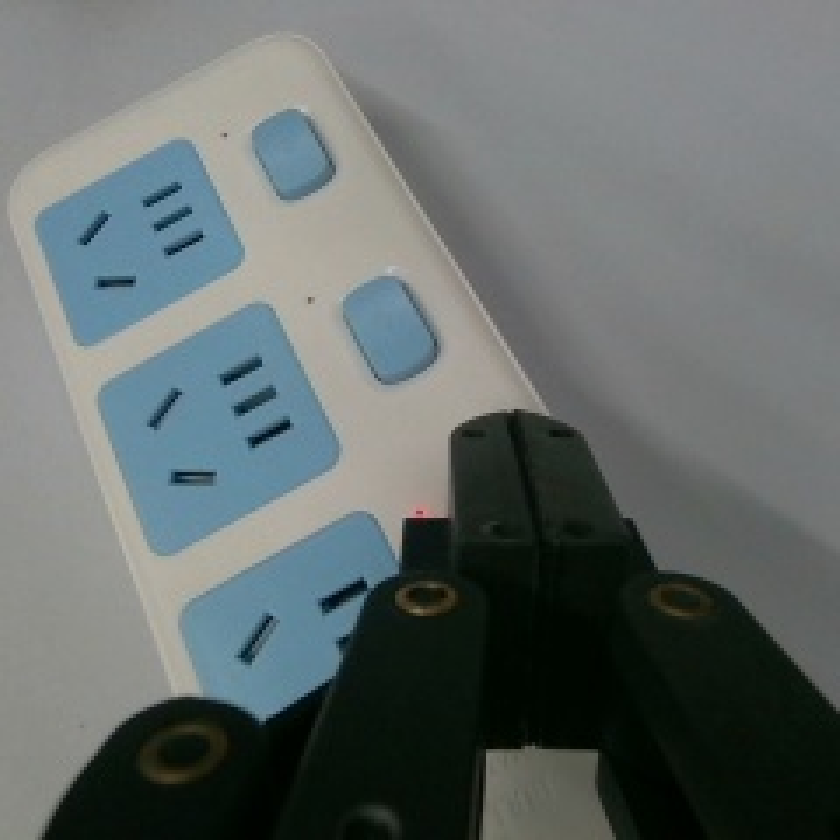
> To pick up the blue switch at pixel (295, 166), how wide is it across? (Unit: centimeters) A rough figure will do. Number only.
1
